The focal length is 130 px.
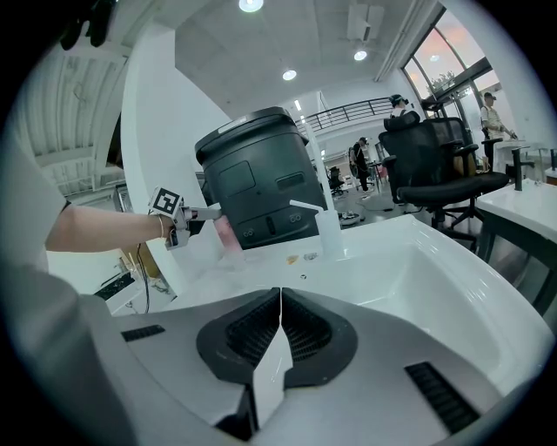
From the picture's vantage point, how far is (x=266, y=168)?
1.772 feet

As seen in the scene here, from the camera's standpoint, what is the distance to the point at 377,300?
0.277m

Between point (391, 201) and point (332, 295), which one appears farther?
point (391, 201)

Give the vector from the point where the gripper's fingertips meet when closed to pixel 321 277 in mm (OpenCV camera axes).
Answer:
(115, 93, 220)

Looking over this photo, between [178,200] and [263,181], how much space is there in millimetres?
352

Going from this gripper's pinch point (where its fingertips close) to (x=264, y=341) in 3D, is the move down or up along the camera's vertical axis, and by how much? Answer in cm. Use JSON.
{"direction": "down", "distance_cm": 3.7}

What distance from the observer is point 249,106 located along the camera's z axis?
404.8 centimetres

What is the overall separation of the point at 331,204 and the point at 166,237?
428mm

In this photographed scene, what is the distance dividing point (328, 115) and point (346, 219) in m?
5.097

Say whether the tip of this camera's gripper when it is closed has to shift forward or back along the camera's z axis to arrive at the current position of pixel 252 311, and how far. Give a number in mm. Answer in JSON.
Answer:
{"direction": "back", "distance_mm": 35}

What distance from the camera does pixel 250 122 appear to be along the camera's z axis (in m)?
0.448

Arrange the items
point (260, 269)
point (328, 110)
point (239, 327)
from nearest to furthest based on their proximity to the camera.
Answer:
point (239, 327) → point (260, 269) → point (328, 110)

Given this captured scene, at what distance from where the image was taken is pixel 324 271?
12.63 inches

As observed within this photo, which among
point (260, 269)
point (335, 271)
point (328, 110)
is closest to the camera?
point (335, 271)

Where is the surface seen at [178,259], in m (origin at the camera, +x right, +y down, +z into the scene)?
(-0.357, 0.128, 0.383)

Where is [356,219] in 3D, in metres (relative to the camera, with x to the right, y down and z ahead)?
(0.980, -0.034, 1.571)

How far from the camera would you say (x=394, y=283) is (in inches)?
10.30

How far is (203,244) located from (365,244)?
22.48 inches

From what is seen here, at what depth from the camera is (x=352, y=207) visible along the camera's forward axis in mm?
2369

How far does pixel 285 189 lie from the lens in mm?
559

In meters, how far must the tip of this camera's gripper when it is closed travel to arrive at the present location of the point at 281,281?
0.285

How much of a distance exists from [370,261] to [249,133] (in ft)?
2.126

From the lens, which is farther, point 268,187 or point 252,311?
point 268,187

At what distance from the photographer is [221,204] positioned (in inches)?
23.76

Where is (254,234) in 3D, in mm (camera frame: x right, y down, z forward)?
(-126, 58, 617)

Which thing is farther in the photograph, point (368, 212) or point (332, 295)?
point (368, 212)

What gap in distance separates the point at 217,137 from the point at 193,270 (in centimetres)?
54.3
